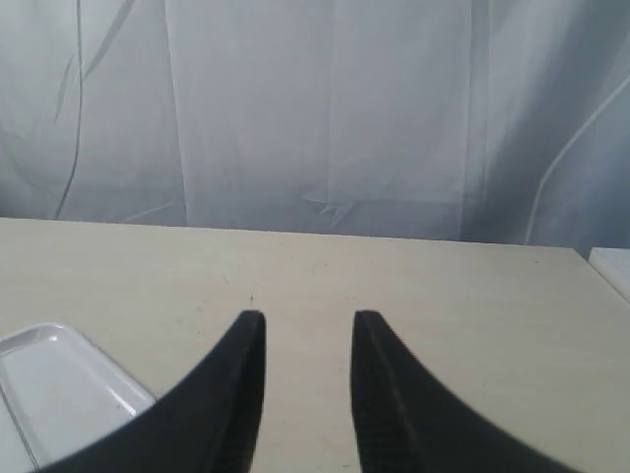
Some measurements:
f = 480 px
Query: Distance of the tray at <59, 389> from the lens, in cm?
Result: 41.1 centimeters
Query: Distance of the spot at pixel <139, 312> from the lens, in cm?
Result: 51.6 centimeters
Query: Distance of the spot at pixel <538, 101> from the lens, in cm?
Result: 72.0 centimeters
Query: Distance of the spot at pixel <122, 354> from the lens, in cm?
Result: 45.7 centimeters
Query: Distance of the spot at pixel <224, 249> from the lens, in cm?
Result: 65.4 centimeters
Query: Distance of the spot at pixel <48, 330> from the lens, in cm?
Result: 47.5 centimeters
